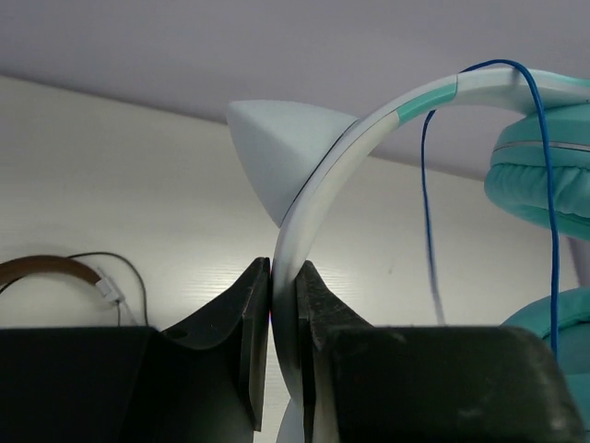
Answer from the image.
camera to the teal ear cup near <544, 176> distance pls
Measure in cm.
12.4 cm, roughly.
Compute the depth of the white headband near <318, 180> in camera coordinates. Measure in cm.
That's 12.1 cm.
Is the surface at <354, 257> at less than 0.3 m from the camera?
no
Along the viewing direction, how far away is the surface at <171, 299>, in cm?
42.1 cm or so.
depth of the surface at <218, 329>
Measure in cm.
I'd say 7.9 cm.
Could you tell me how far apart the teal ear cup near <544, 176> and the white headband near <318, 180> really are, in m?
~0.078 m
